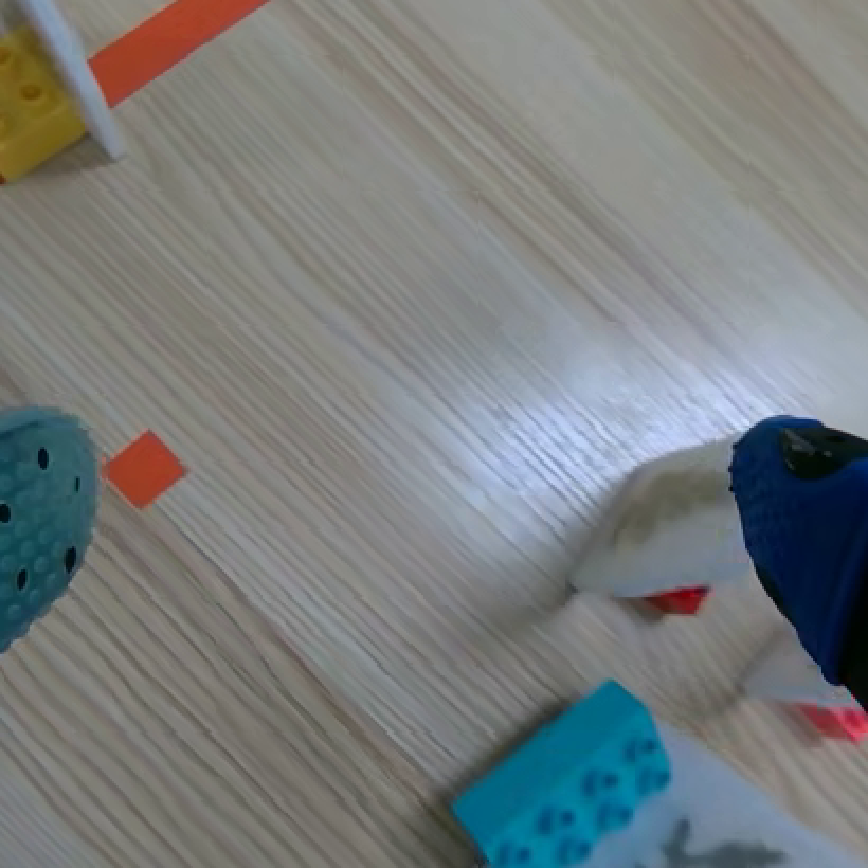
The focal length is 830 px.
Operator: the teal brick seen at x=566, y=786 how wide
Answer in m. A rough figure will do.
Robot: 0.04 metres.
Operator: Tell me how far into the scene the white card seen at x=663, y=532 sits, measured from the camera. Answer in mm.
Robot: 250 millimetres.
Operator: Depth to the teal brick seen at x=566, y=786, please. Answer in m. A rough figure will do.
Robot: 0.24 metres.
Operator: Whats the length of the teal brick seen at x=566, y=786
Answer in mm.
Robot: 64 millimetres.
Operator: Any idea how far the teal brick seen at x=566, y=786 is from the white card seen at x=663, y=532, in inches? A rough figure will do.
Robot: 3 inches.
